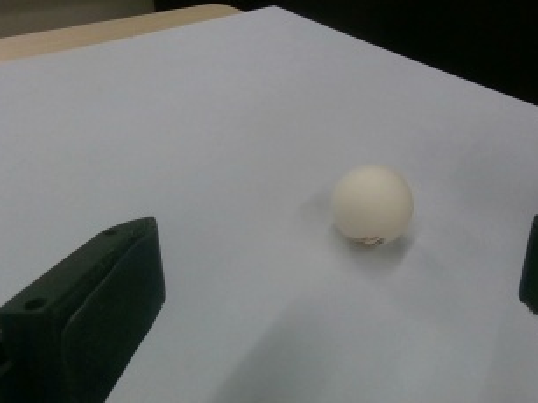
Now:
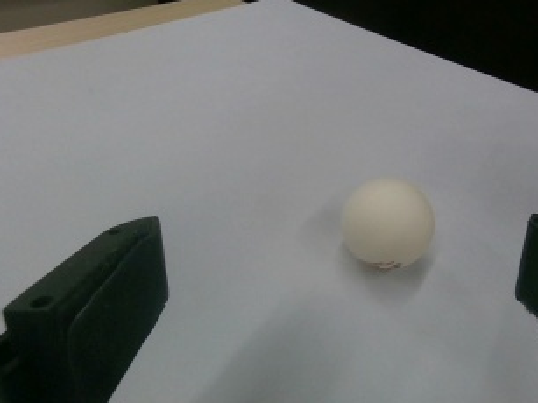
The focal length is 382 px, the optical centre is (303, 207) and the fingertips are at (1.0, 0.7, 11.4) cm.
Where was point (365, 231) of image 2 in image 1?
[352, 210]
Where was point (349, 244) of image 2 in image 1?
[338, 224]
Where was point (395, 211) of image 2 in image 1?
[378, 192]
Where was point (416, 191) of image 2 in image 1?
[398, 177]
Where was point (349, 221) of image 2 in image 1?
[339, 203]
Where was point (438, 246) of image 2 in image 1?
[419, 227]
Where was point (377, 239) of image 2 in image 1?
[363, 217]
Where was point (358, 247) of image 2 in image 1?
[346, 226]
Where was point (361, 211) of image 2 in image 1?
[350, 194]
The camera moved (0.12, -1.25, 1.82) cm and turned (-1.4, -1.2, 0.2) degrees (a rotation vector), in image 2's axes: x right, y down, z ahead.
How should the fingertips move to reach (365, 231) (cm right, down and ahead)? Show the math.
Match in image 1: (352, 210)
Lens distortion: small
With the camera's turn undone = (352, 210) rotated by (1.4, 1.2, -0.2) degrees = (360, 200)
Disparity in y = 200 - 231 = -31 px
Pixels from centre = 200 - 207 = -7 px
Depth = (focal length * move down - pixels from centre * move ahead) / disparity = (382 * (-1.25) - (-7) * 1.82) / (-31) = (-477.5 - (-12.74)) / (-31) = -464.76 / (-31) = 15.0 cm
Right of the camera = (x - centre x) * depth / focal length = (365 - 303) * 15.0 / 382 = 2.4 cm
Down from the camera = (y - centre y) * depth / focal length = (231 - 207) * 15.0 / 382 = 0.9 cm
Offset = (right, down, depth) - fingertips = (2.4, 0.9, 15.0) - (1.0, 0.7, 11.4) = (1.4, 0.2, 3.6) cm
Between the fingers? no
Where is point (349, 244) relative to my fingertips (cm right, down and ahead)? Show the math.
Match in image 1: (338, 224)
Lens distortion: small
With the camera's turn undone = (338, 224) rotated by (1.4, 1.2, -0.2) degrees = (346, 215)
Disparity in y = 215 - 244 = -29 px
Pixels from centre = 215 - 207 = 8 px
Depth = (focal length * move down - pixels from centre * move ahead) / disparity = (382 * (-1.25) - 8 * 1.82) / (-29) = (-477.5 - 14.56) / (-29) = -492.06 / (-29) = 17.0 cm
Right of the camera = (x - centre x) * depth / focal length = (349 - 303) * 17.0 / 382 = 2.0 cm
Down from the camera = (y - centre y) * depth / focal length = (244 - 207) * 17.0 / 382 = 1.6 cm
Offset = (right, down, depth) - fingertips = (2.0, 1.6, 17.0) - (1.0, 0.7, 11.4) = (1.0, 0.9, 5.6) cm
Between the fingers? no
